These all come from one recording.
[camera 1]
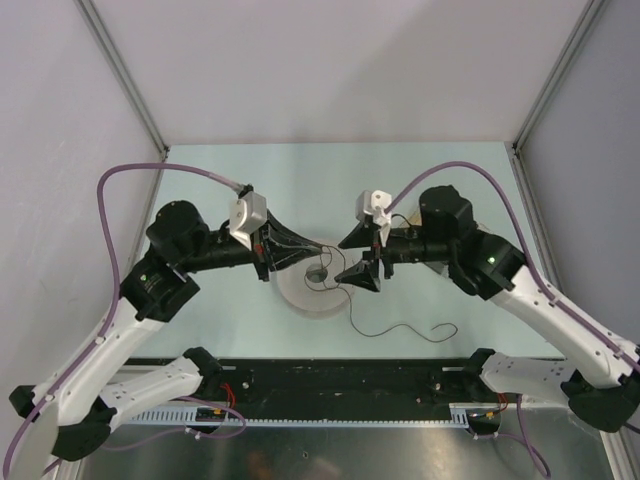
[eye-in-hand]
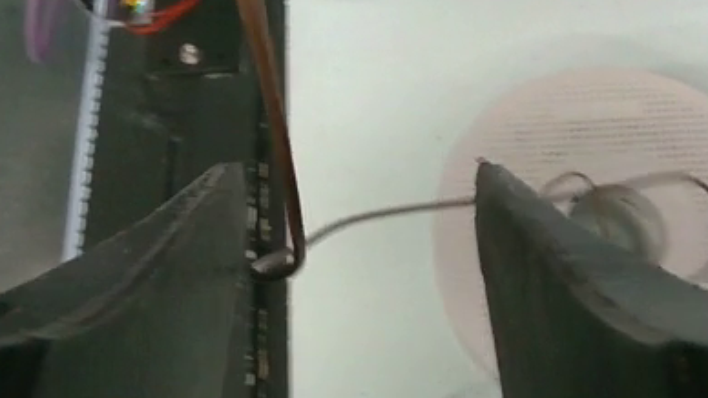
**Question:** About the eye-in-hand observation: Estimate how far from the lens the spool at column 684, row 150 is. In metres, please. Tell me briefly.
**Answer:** The estimated depth of the spool at column 684, row 150 from the camera is 0.401 m.

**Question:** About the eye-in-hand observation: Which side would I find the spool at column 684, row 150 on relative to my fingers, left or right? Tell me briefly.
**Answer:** The spool at column 684, row 150 is positioned to the gripper's right.

